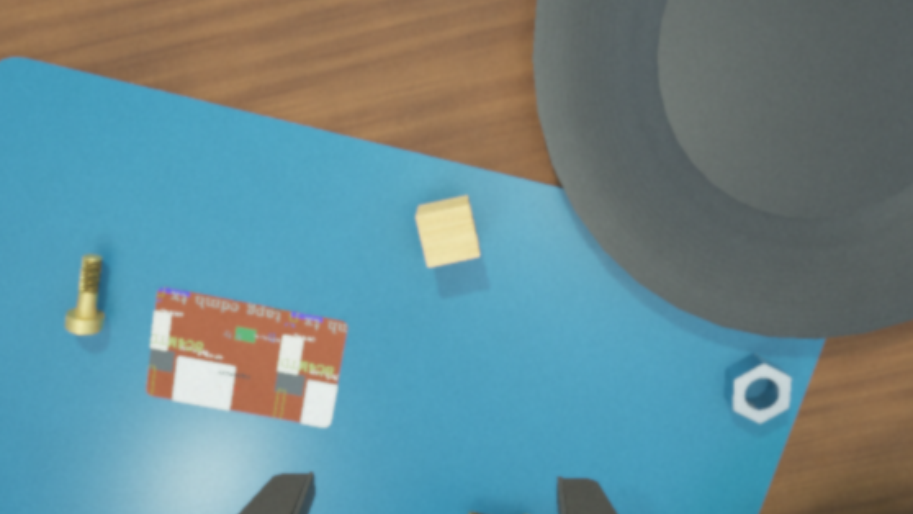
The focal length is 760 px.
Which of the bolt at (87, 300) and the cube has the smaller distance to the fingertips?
Of the cube and the bolt at (87, 300), the fingertips are closer to the cube.
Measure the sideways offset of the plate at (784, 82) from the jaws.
Taken left-right from the claw, the plate at (784, 82) is located 5.1 in to the right.
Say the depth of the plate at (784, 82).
Along the camera's viewing axis, the plate at (784, 82) is 12.8 in out.
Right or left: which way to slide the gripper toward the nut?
Relative to the end effector, the nut falls on the right.
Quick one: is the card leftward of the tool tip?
Yes
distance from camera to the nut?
The camera is separated from the nut by 14.1 in.
